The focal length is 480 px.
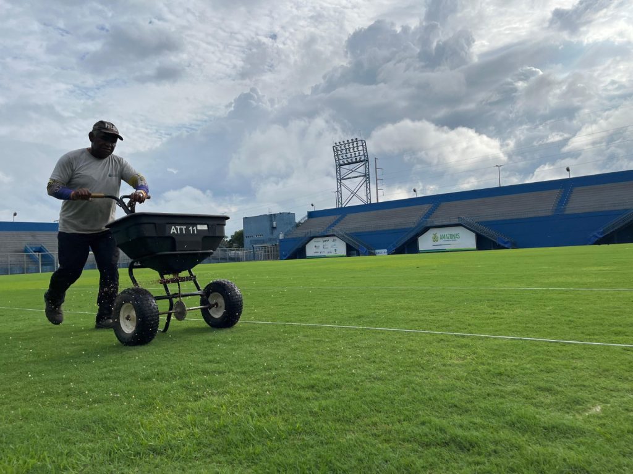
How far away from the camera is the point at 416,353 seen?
3.39 m

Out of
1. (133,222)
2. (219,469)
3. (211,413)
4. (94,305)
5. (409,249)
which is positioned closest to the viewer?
(219,469)

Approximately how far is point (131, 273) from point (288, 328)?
5.17 feet

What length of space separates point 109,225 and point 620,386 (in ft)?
13.5

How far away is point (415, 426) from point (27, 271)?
176ft

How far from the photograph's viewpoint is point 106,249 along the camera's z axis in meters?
5.27

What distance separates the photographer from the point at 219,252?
60.0m

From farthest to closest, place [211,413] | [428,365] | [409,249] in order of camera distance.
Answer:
[409,249]
[428,365]
[211,413]

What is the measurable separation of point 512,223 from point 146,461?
1894 inches

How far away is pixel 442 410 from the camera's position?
228 cm

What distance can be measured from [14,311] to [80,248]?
378 centimetres

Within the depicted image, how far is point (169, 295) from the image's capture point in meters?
4.57

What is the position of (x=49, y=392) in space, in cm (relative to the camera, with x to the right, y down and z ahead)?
(-161, 94, 289)

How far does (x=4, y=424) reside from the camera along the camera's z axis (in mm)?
2387

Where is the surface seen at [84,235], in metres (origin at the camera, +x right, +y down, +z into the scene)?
(-2.45, -0.02, 5.09)

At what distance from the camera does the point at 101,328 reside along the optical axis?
536cm

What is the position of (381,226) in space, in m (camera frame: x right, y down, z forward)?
(7.61, -1.19, 56.22)

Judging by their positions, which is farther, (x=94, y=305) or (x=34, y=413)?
(x=94, y=305)

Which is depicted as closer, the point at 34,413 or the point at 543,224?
the point at 34,413

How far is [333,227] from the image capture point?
61562 mm

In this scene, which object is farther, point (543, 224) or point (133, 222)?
point (543, 224)

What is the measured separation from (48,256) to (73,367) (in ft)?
180

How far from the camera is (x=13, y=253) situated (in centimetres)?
5025
